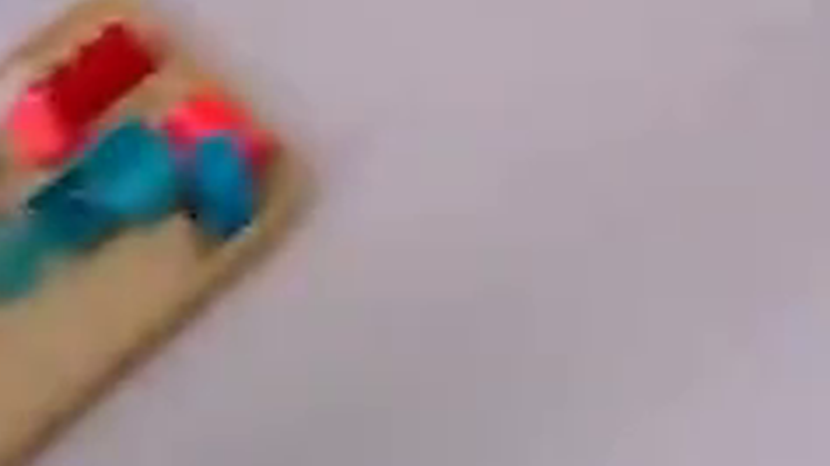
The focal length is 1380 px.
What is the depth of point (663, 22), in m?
0.538
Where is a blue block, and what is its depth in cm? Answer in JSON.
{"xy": [222, 183], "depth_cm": 54.0}
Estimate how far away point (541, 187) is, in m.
0.503
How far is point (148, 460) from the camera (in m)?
0.494
